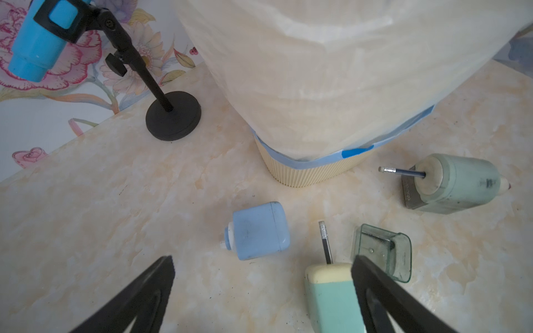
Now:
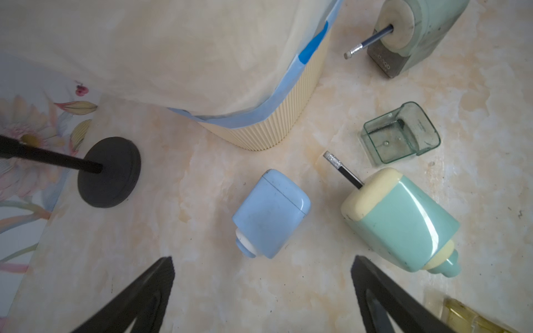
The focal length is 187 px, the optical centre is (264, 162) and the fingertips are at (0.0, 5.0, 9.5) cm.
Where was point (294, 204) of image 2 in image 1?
[278, 237]
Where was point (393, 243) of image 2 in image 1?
[323, 316]
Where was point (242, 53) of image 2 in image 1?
[307, 134]
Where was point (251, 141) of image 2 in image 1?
[278, 173]
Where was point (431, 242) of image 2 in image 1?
out of view
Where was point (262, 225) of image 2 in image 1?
[249, 233]
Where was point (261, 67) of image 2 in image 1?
[313, 145]
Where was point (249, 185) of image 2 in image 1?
[256, 199]
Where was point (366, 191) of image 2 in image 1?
[329, 268]
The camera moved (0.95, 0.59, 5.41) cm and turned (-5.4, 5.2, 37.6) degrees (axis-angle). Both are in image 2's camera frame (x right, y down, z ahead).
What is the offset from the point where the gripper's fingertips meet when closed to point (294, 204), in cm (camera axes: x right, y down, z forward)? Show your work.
Match in image 1: (278, 237)
Lens distortion: small
With the camera's turn undone = (278, 237) rotated by (5.4, -5.2, -37.6) degrees = (298, 200)
Parallax in x = 298 - 294 = 4 px, too small to triangulate
Depth ≈ 16.5 cm
Right of the camera ≈ 2.6 cm
Down from the camera ≈ 3.5 cm
Offset = (right, down, depth) - fingertips = (2.6, 3.5, 16.5) - (0.0, 5.0, 9.5) = (2.6, -1.5, 7.0) cm
Between the fingers? no
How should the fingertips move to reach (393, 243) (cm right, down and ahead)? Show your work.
Match in image 1: (323, 316)
Lens distortion: small, but non-square pixels can throw off triangulation
Depth ≈ 14.2 cm
Right of the camera ≈ 9.8 cm
Down from the camera ≈ 5.8 cm
Offset = (right, down, depth) - fingertips = (9.8, 5.8, 14.2) - (0.0, 5.0, 9.5) = (9.8, 0.8, 4.7) cm
Between the fingers? no
